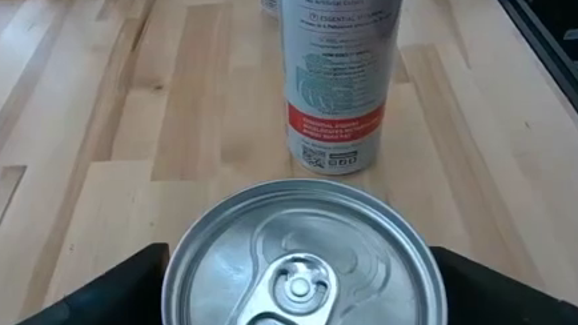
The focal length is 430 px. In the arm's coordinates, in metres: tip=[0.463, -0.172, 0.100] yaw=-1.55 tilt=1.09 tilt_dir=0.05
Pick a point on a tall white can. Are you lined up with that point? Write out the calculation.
Tall white can: pixel (341, 53)
Spot straight below the gripper: (298, 264)
Gap right in the image ≈ 0.026 m
Gap up in the image ≈ 0.115 m
Image right, in the arm's axes = (cos(yaw), sin(yaw)) = (cos(-1.55), sin(-1.55)) = (0.021, -1.000)
Image up, in the arm's axes = (-sin(yaw), cos(yaw)) = (1.000, 0.021)
Move = gap right × image right + gap up × image up = 0.026 × (0.021, -1.000) + 0.115 × (1.000, 0.021) = (0.116, -0.024) m
New position = tip + move = (0.463, -0.172) + (0.116, -0.024) = (0.579, -0.196) m
Distance to move = √(0.116² + (-0.024)²) = 0.118 m
Lined up (within 0.02 m)? 0.118 ≥ 0.02, so no
